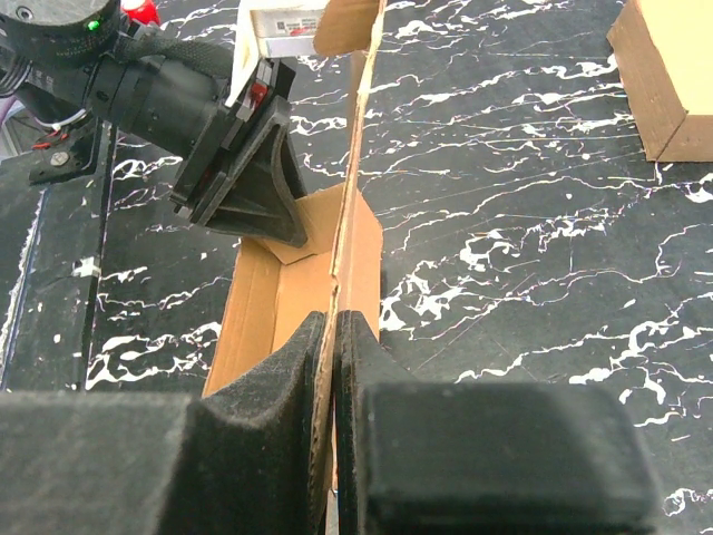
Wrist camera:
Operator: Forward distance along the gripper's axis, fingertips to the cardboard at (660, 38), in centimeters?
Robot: 30.5 centimeters
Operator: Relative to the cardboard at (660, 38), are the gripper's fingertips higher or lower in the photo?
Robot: lower
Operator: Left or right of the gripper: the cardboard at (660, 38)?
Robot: right
